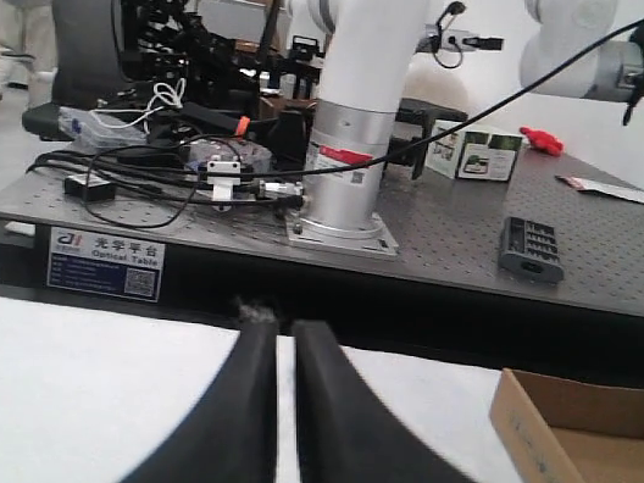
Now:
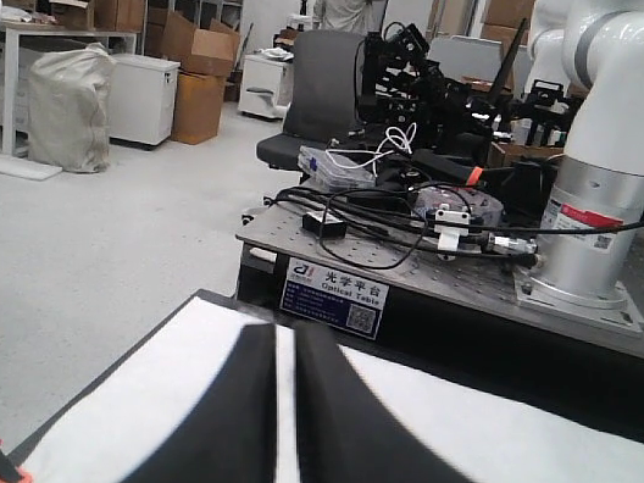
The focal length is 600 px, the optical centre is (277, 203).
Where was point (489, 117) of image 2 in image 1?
[256, 72]
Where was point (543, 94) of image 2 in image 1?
[302, 49]
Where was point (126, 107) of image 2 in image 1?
out of view
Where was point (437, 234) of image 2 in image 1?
[210, 186]
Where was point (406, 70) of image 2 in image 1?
[169, 24]
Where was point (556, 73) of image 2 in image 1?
[310, 27]
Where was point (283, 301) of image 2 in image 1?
[50, 277]
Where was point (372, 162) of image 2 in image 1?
[142, 120]
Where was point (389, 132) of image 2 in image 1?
[158, 88]
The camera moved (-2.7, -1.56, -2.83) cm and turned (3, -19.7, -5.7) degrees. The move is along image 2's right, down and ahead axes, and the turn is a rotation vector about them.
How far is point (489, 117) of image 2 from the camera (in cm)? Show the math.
Same point in image 1: (256, 72)
Lens distortion: small
Without the rotation = (256, 72) rotated by (-3, 19.7, 5.7) degrees = (480, 108)
Shift in x = 480 - 489 = -9 px, too small to triangulate
Depth by eye ~ 127.7 cm
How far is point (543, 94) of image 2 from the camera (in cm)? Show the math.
Same point in image 1: (302, 49)
Lens distortion: small
Without the rotation = (302, 49) rotated by (-3, 19.7, 5.7) degrees = (534, 85)
Shift in x = 534 - 543 = -9 px, too small to triangulate
Depth by eye ~ 140.2 cm
